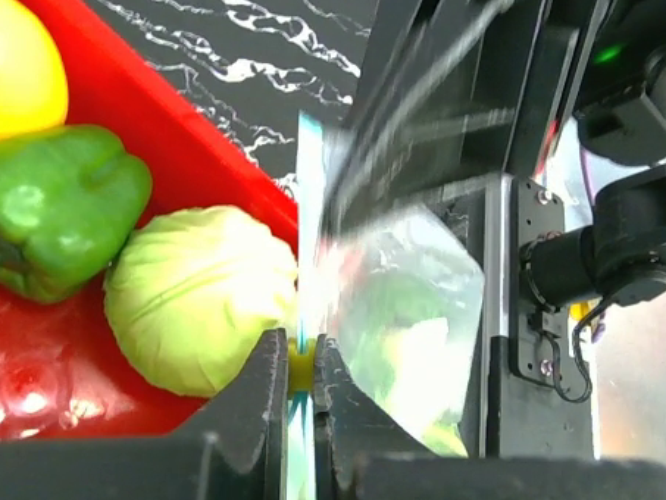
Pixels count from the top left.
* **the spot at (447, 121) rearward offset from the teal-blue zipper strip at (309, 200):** 29 millimeters
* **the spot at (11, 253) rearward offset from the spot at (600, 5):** 55 millimeters
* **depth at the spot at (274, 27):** 459 millimeters
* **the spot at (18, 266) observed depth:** 254 millimeters
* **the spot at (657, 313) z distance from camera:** 652 millimeters
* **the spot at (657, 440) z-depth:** 577 millimeters
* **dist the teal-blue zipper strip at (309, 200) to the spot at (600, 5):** 120 millimeters
